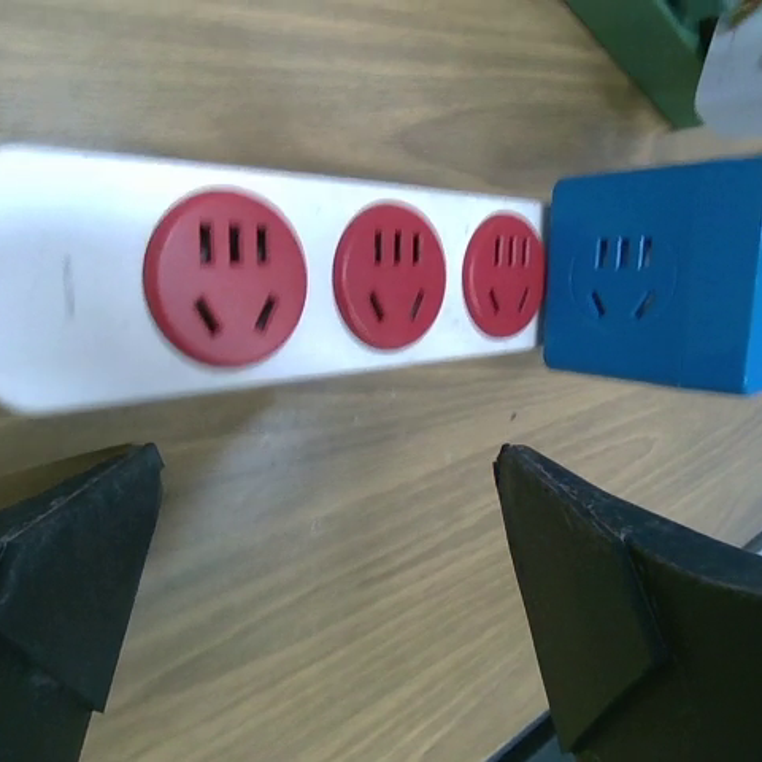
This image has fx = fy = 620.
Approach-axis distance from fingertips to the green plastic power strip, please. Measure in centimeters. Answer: 17.0cm
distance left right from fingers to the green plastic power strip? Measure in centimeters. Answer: Right: 12.2cm
